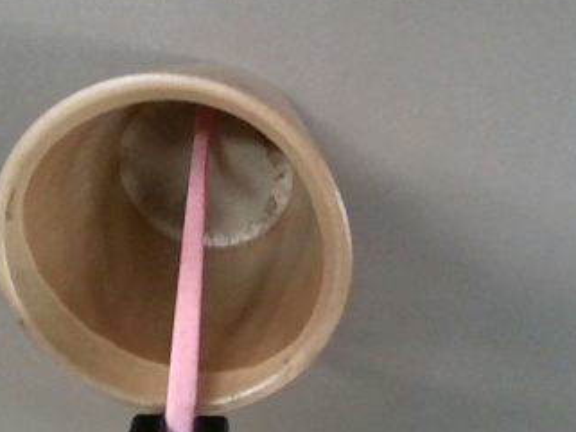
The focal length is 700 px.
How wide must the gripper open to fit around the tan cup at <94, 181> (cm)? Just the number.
7.6
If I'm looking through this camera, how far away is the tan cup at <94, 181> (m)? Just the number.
0.220
